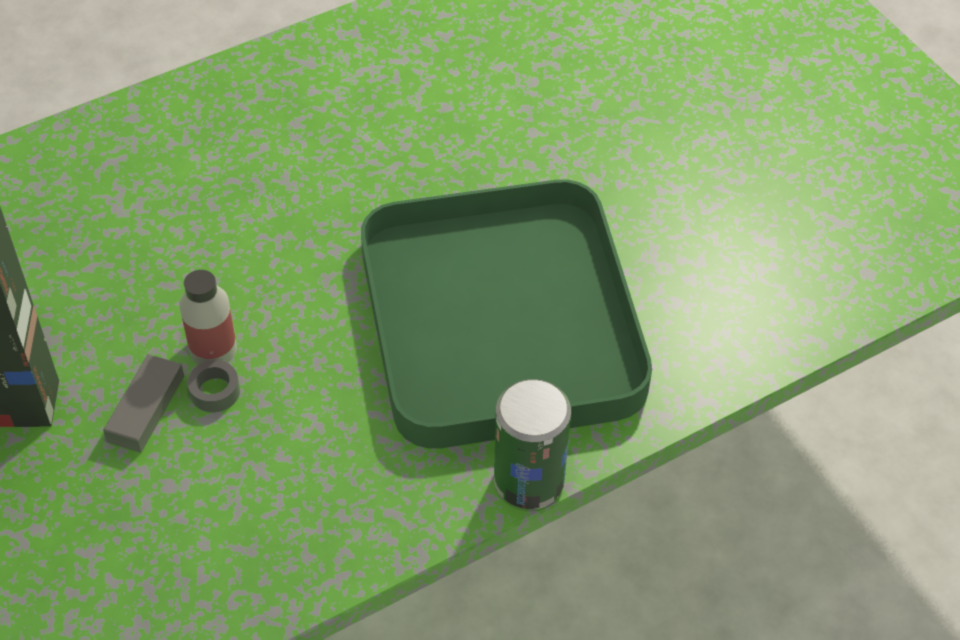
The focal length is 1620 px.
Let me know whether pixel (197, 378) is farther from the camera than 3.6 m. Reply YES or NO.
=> NO
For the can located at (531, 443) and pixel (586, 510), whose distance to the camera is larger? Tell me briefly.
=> Pixel (586, 510).
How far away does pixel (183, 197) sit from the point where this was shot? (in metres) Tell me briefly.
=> Somewhere near 1.73 m.
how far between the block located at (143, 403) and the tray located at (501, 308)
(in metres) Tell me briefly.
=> ~0.37 m
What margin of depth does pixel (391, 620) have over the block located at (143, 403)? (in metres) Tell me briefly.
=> Roughly 0.60 m.
